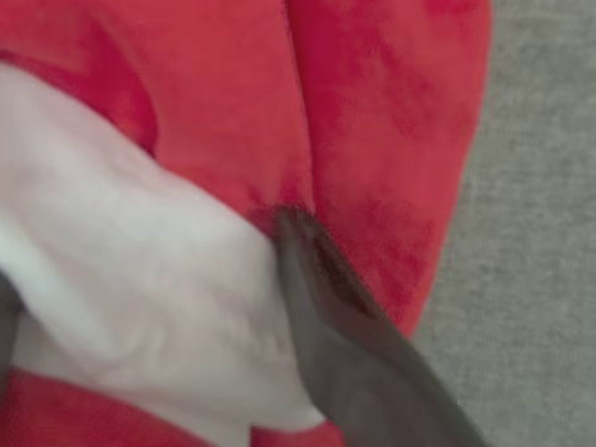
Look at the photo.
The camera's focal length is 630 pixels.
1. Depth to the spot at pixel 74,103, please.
0.087 meters.
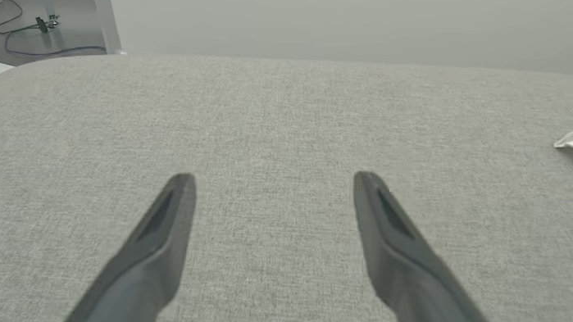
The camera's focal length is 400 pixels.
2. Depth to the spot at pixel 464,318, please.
0.066 meters.
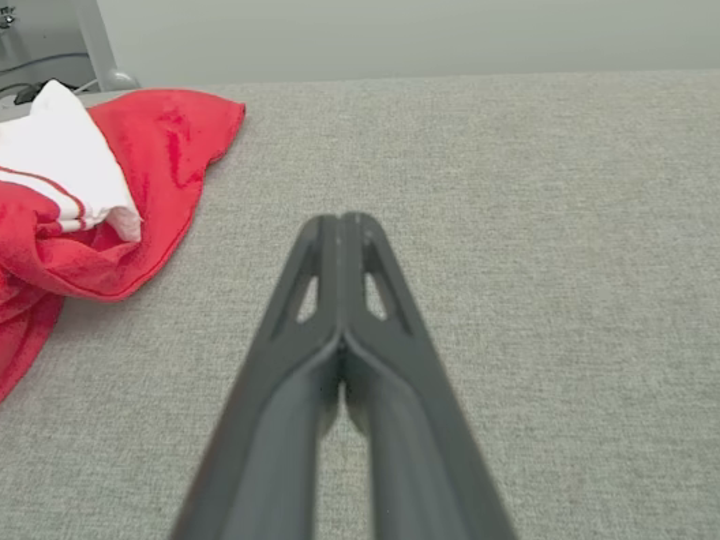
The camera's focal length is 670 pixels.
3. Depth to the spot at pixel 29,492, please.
0.238 meters.
